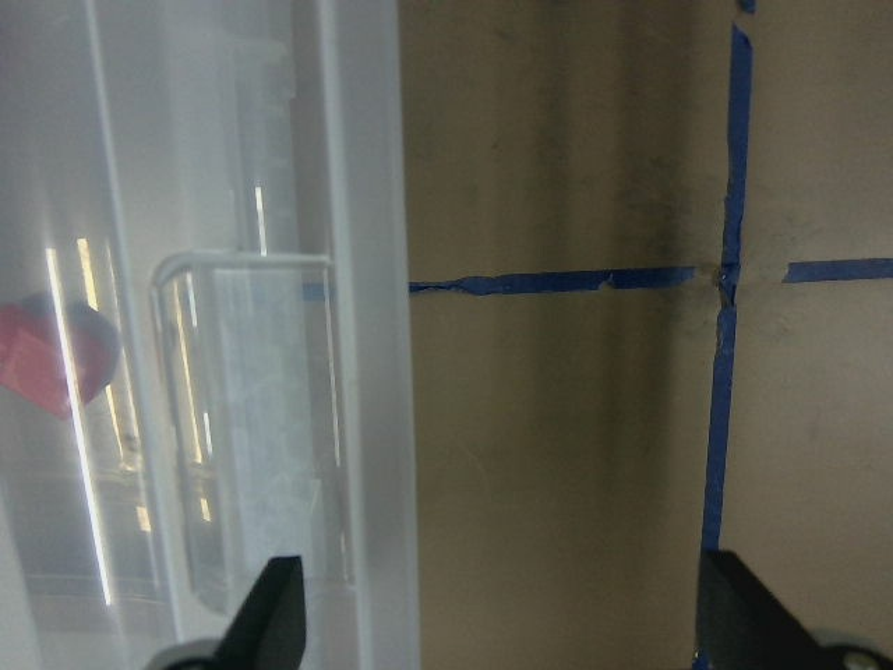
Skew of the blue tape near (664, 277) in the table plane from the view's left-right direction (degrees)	3
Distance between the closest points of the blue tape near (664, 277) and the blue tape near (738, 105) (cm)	1
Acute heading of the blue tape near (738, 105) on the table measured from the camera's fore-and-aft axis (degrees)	7
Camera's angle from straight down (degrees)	15
